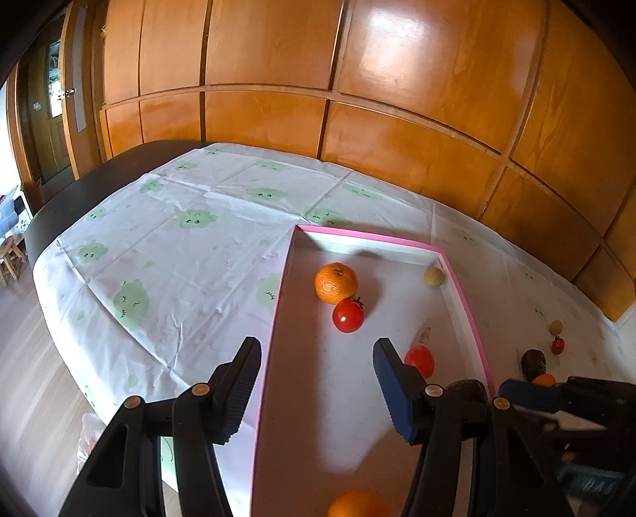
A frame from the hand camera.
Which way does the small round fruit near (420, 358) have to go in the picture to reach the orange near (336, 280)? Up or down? up
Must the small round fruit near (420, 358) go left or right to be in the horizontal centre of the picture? left
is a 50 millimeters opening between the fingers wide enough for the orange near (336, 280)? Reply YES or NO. YES
